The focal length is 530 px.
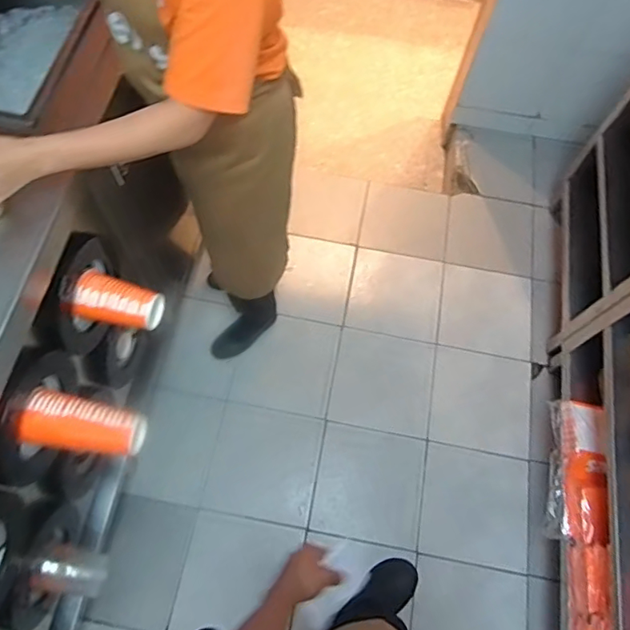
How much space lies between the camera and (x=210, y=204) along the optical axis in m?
1.085

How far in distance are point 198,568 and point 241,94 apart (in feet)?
3.937

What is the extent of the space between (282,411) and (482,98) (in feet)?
4.534

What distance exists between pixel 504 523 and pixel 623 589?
0.378 m

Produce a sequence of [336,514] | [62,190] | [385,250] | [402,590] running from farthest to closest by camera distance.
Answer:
1. [385,250]
2. [336,514]
3. [402,590]
4. [62,190]

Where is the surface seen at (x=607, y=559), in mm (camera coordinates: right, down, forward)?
(630, 525, 1155)

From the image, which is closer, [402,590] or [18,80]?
[18,80]

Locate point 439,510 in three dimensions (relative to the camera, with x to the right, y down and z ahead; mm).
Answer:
(340, 533, 1470)

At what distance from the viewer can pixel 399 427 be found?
5.060 feet

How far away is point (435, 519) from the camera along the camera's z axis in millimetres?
1461

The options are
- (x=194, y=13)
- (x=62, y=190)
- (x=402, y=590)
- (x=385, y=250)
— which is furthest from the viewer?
(x=385, y=250)

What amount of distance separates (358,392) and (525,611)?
688mm

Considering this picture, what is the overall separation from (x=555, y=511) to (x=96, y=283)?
3.832 feet

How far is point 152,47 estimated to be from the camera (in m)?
0.752

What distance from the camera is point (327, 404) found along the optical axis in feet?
5.097

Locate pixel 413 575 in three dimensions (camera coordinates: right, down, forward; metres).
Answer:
(0.248, 0.654, 1.356)

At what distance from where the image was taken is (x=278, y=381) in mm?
1551

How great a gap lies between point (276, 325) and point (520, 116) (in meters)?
1.226

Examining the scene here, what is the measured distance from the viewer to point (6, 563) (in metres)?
0.812

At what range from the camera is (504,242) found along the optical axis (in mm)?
1770

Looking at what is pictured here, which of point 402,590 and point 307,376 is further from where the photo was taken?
point 307,376

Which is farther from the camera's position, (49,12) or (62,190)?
(49,12)

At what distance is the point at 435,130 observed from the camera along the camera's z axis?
2162 millimetres
